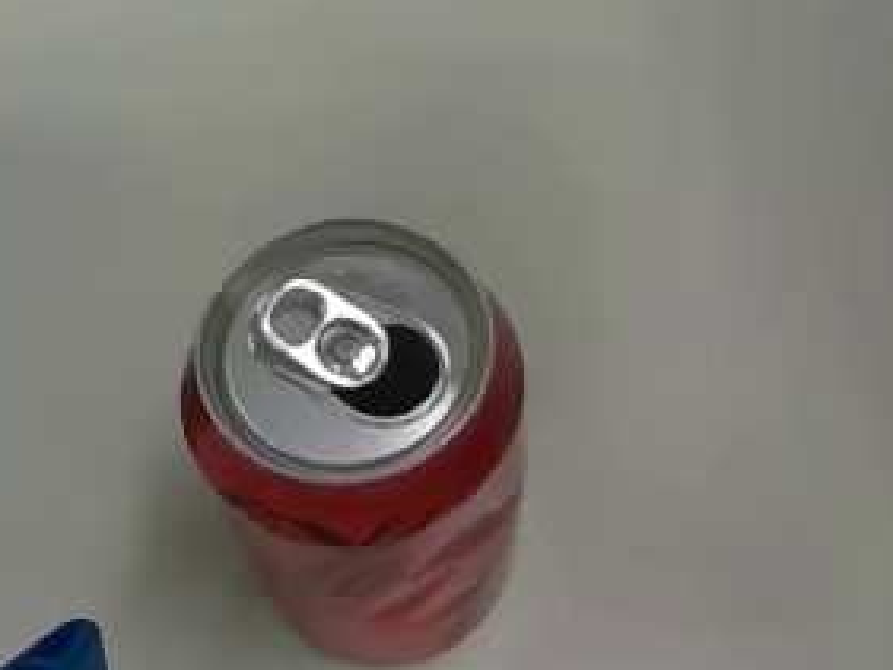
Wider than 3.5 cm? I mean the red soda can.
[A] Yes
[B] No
A

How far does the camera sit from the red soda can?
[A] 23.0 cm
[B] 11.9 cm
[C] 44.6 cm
A

